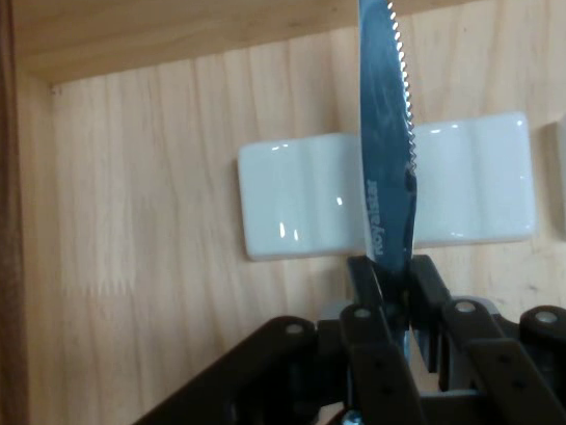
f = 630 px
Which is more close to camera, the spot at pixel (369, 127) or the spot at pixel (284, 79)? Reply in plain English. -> The spot at pixel (369, 127) is closer.
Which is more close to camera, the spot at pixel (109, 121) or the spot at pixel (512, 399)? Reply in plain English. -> The spot at pixel (512, 399) is closer.
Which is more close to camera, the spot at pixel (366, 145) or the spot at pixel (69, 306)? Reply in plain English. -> The spot at pixel (366, 145) is closer.
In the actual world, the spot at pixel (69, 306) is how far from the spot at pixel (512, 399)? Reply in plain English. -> Best guess: 19.8 centimeters.
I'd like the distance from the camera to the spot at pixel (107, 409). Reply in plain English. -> That's 24.8 centimeters.
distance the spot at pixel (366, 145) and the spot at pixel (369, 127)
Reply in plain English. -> Looks like 0.6 centimeters.
